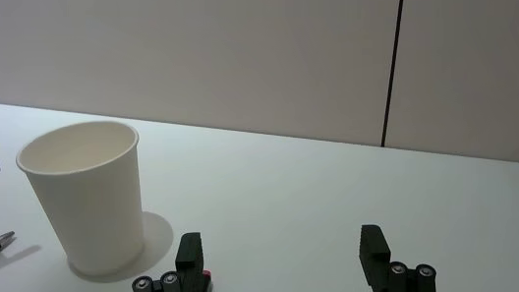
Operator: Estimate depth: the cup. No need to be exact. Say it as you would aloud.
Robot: Twenty-eight centimetres.
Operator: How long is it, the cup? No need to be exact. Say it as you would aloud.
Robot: Fourteen centimetres.
